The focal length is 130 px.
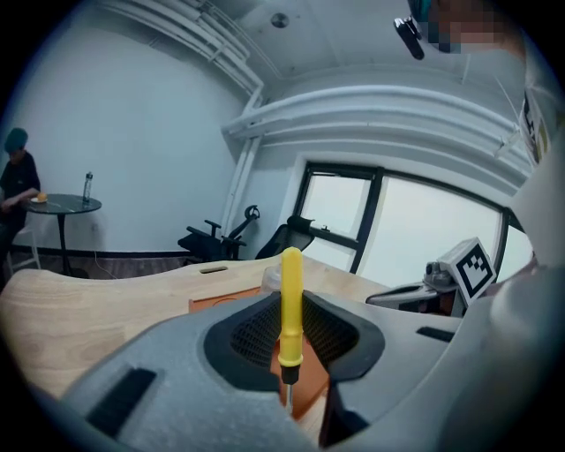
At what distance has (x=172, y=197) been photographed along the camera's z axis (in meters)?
1.365

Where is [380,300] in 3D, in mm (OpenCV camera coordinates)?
(138, 111, 159)

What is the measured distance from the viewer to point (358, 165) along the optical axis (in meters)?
1.345

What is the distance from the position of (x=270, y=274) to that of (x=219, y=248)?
126.6cm

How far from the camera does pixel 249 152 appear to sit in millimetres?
1656

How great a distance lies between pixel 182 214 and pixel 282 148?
161.3cm

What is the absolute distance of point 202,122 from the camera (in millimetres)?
1346

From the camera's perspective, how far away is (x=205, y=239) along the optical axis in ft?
4.314

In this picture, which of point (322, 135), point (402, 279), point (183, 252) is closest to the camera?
point (402, 279)

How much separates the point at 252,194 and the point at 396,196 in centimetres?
179.1

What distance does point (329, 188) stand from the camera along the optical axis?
157.6 cm

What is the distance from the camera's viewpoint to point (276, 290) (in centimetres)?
25.2

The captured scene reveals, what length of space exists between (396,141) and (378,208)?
27.34 inches

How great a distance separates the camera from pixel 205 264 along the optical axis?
47.2cm

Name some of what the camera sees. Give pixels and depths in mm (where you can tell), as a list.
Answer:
- container [216,303]
- handle [290,305]: 96 mm

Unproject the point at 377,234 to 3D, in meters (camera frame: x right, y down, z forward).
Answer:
(0.957, 0.089, 1.253)

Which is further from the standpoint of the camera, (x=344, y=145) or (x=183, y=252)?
(x=183, y=252)

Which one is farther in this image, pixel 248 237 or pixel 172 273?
pixel 248 237
